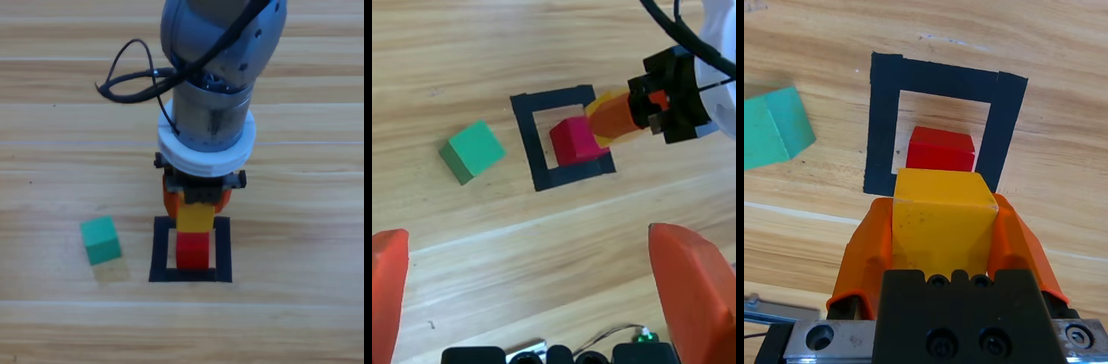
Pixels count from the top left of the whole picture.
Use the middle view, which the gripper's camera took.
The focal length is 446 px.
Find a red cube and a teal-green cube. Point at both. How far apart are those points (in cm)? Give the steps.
Red cube: at (573, 140), depth ≈ 43.2 cm
Teal-green cube: at (472, 151), depth ≈ 39.6 cm
Difference in the image plane ≈ 9.7 cm
Depth difference = 43.2 − 39.6 = 3.6 cm
Total distance = √(difference in the image plane² + depth difference²) = √(9.7² + 3.6²) = 10.3 cm
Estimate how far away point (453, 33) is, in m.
0.45
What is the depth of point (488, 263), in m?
0.43
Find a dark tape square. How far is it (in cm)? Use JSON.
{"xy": [532, 142], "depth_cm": 46.2}
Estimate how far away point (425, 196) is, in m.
0.42
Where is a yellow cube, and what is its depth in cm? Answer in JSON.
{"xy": [603, 140], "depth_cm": 39.7}
